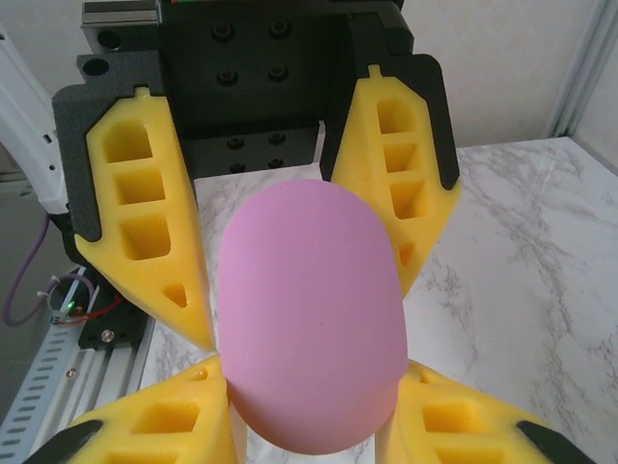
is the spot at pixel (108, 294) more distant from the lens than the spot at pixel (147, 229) Yes
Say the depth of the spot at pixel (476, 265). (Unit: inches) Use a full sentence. The spot at pixel (476, 265) appears at a camera distance of 19.2 inches.
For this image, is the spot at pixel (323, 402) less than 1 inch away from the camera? No
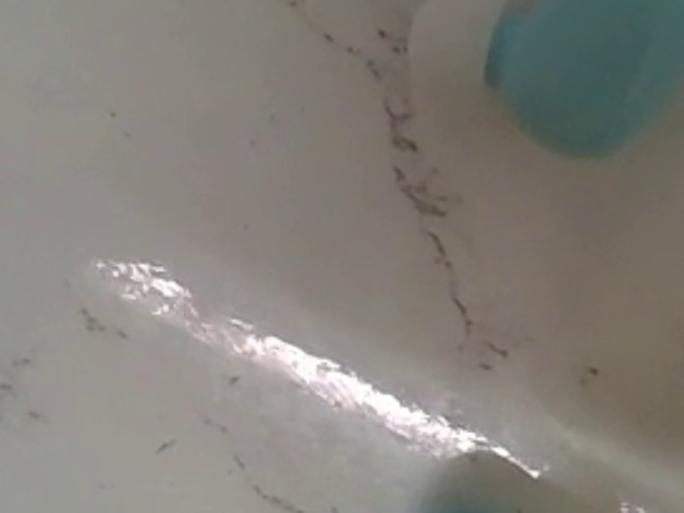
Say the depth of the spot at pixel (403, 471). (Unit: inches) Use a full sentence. The spot at pixel (403, 471) appears at a camera distance of 4.6 inches.
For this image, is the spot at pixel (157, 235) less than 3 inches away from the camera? No
